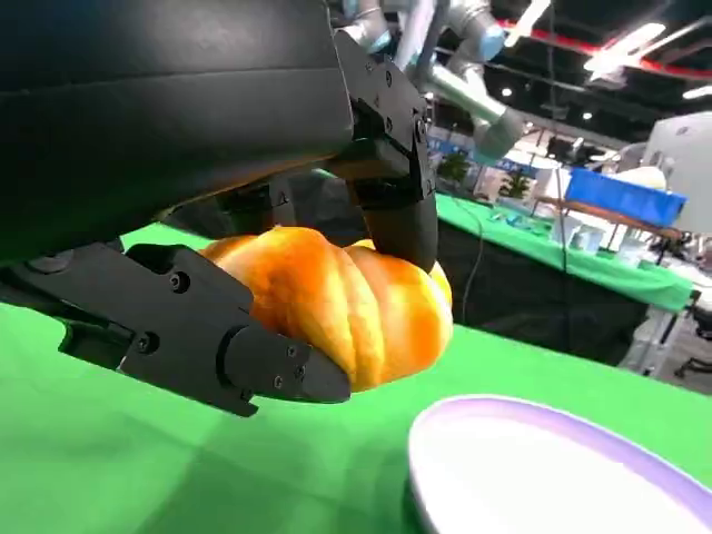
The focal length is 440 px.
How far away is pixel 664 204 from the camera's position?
94.7cm

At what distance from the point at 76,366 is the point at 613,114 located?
659.1cm

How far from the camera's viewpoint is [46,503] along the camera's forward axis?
0.166 m

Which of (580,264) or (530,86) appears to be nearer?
(580,264)

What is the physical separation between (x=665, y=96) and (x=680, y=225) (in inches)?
210.90

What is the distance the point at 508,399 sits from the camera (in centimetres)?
30.3

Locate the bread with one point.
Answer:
(339, 302)

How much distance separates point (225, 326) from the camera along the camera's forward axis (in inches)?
3.75

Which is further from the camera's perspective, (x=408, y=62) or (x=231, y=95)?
(x=408, y=62)

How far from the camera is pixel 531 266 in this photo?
0.918 m

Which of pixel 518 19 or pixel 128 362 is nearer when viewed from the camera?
pixel 128 362

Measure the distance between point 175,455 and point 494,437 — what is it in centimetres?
19.3

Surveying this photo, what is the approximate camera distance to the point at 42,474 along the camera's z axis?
17.7cm

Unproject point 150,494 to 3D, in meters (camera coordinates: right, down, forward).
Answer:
(-0.089, 0.095, 0.182)

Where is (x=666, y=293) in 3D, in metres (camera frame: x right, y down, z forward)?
(0.624, 0.050, 0.887)

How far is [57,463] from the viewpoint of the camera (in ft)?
0.604

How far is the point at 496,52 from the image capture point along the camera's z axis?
1704mm

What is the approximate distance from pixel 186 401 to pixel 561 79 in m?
6.536
